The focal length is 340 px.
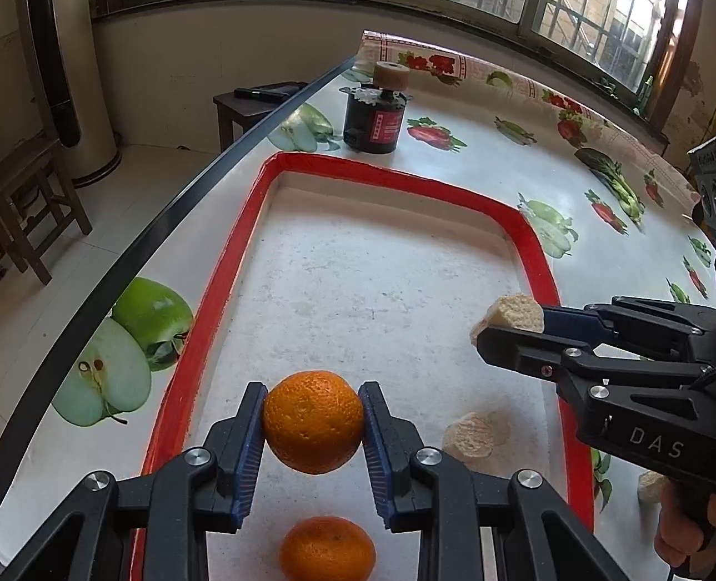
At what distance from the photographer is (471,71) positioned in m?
0.438

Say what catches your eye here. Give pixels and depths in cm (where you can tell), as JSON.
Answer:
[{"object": "red-rimmed white tray", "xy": [384, 172], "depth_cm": 24.3}, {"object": "stool", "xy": [23, 189]}]

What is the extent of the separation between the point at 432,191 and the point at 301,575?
9.96 inches

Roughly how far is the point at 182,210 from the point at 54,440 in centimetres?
16.8

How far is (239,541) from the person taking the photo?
110 millimetres

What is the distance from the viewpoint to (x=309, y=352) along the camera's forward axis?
0.174m

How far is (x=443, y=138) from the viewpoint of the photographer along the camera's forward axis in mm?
388

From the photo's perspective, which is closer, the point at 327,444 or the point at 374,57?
the point at 327,444

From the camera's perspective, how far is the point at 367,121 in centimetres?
30.1

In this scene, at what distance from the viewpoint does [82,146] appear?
118.9 centimetres

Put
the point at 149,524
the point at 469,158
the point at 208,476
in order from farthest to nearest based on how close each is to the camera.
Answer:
the point at 469,158
the point at 208,476
the point at 149,524

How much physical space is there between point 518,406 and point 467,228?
146mm

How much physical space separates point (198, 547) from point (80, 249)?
1.542 metres

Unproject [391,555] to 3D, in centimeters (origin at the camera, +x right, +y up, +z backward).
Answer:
(1.9, -11.7, -11.9)

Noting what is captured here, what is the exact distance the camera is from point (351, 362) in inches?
6.91

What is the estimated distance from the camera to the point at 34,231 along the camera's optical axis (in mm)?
1042

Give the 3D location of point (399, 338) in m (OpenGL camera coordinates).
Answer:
(0.024, -0.027, -0.191)
